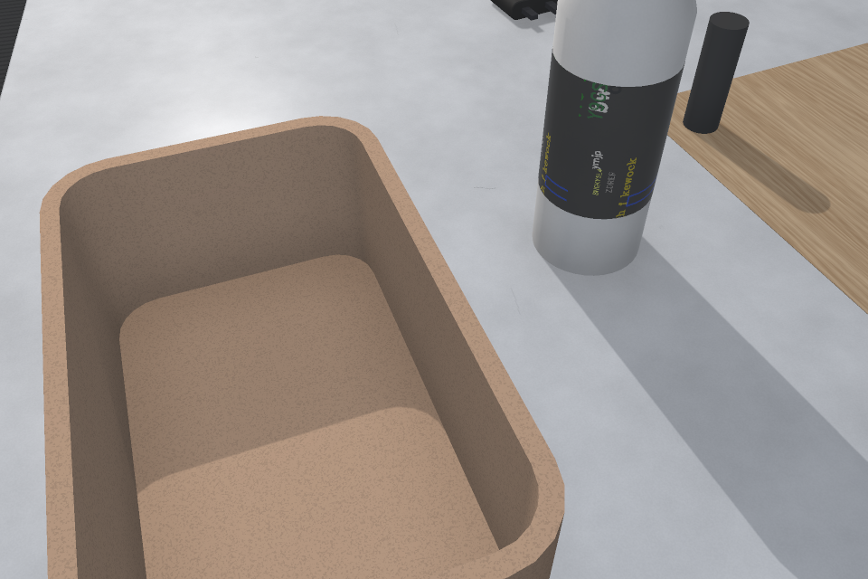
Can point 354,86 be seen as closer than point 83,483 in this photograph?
No

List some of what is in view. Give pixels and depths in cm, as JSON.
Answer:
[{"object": "cylinder", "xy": [715, 71], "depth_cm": 47.5}]

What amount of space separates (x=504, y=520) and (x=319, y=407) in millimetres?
109

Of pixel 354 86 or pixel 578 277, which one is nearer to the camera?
pixel 578 277

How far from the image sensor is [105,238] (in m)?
0.363

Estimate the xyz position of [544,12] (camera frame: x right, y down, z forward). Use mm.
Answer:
(90, -225, 626)

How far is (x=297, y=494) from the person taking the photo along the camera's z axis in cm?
32.3

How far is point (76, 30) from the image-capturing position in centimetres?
61.4

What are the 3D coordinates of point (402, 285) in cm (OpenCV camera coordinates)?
(-1.4, -0.2, 35.1)

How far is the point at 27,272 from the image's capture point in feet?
1.384

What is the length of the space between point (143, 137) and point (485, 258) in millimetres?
250

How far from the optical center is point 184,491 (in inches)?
12.79

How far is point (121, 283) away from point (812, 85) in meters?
0.475

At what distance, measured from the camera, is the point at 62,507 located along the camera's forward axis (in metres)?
0.228

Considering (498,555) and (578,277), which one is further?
(578,277)

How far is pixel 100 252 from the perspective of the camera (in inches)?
14.29

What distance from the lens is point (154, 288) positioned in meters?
0.398

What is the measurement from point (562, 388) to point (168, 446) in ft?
0.593
